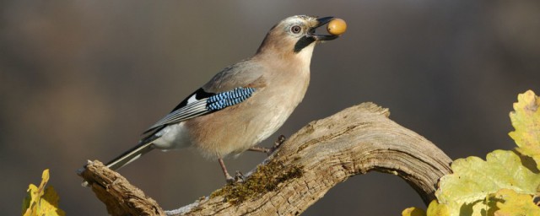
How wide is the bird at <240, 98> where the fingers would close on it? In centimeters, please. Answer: 9.1cm
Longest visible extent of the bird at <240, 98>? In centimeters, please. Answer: 30.5cm
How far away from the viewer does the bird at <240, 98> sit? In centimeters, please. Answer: 107.1cm
